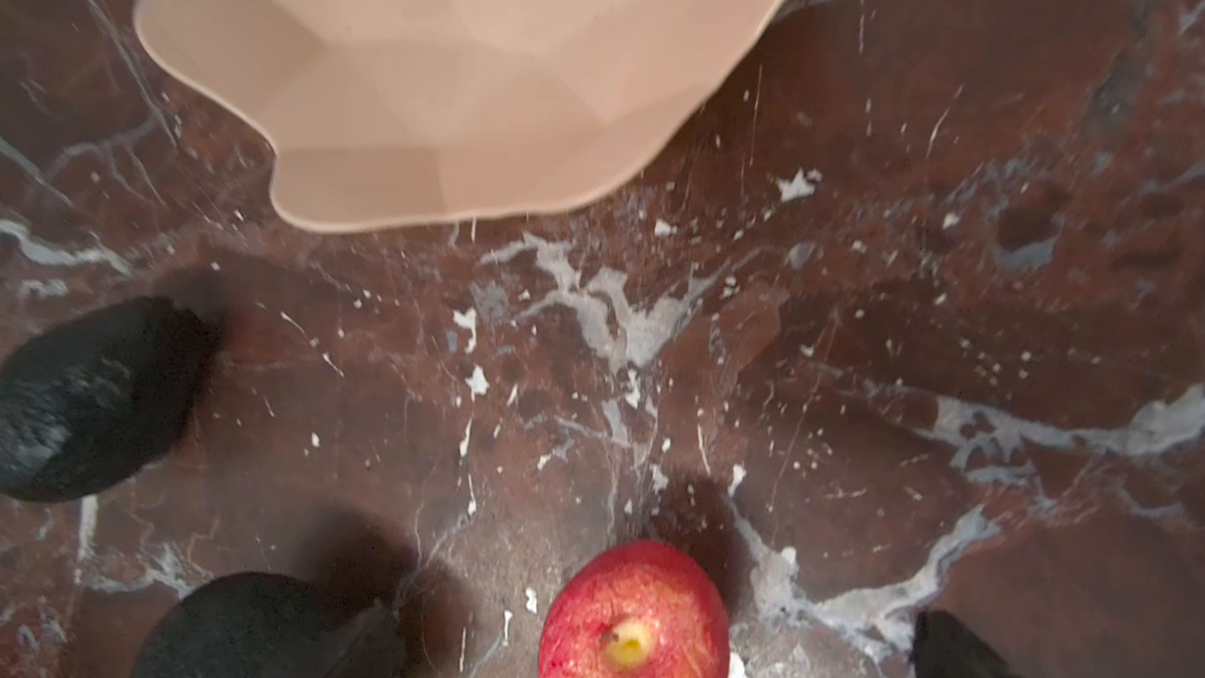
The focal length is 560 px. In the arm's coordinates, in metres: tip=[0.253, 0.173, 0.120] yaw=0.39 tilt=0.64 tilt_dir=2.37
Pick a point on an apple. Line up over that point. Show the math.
Apple: at (636, 621)
Where the gripper would land: (730, 501)
Error right in the picture ≈ -0.021 m
Error up in the picture ≈ -0.024 m
Picture right, in the arm's axes = (cos(yaw), sin(yaw)) = (cos(0.39), sin(0.39)) = (0.925, 0.380)
Picture up, in the arm's axes = (-sin(yaw), cos(yaw)) = (-0.380, 0.925)
Move = error right × picture right + error up × picture up = -0.021 × (0.925, 0.380) + (-0.024) × (-0.380, 0.925) = (-0.010, -0.030) m
Target = tip + move = (0.253, 0.173) + (-0.010, -0.030) = (0.243, 0.143) m
Length of the move = √((-0.010)² + (-0.030)²) = 0.032 m
Lined up before moving (within 0.02 m)? 0.032 ≥ 0.02, so no
